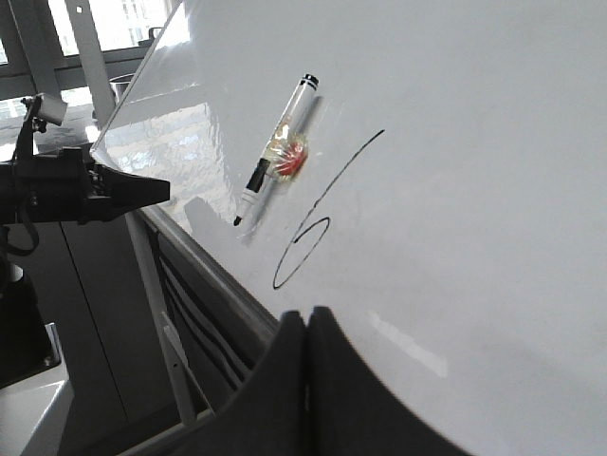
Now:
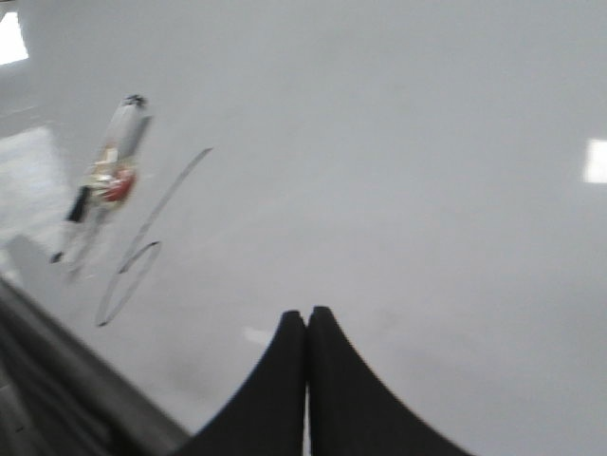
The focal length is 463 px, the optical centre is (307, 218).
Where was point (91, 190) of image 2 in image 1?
[269, 163]
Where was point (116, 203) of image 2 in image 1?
[289, 177]
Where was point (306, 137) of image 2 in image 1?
[494, 123]
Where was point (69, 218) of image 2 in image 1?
[247, 186]
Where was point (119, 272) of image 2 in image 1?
[292, 241]
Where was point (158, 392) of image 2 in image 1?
hidden
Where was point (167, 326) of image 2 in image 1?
[337, 297]
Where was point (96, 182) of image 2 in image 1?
[274, 156]
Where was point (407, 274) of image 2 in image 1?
out of view
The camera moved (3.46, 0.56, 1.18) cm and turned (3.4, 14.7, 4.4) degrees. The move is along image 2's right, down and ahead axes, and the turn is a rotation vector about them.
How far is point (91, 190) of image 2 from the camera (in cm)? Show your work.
Same point in image 1: (269, 163)
Lens distortion: small
Corrected for the turn = (269, 163) rotated by (-3.4, -14.7, -4.4) degrees = (141, 196)
Parallax in x = 141 - 91 = 50 px
Pixels from centre = 141 - 307 = -166 px
Depth = (focal length * move right - pixels from centre * move ahead) / parallax = (463 * 3.46 - (-166) * 1.18) / 50 = (1601.98 - (-195.88)) / 50 = 1797.86 / 50 = 36.0 cm
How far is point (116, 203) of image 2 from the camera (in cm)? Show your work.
Same point in image 1: (289, 177)
Lens distortion: small
Corrected for the turn = (289, 177) rotated by (-3.4, -14.7, -4.4) degrees = (164, 210)
Parallax in x = 164 - 116 = 48 px
Pixels from centre = 164 - 307 = -143 px
Depth = (focal length * move right - pixels from centre * move ahead) / parallax = (463 * 3.46 - (-143) * 1.18) / 48 = (1601.98 - (-168.74)) / 48 = 1770.72 / 48 = 36.9 cm
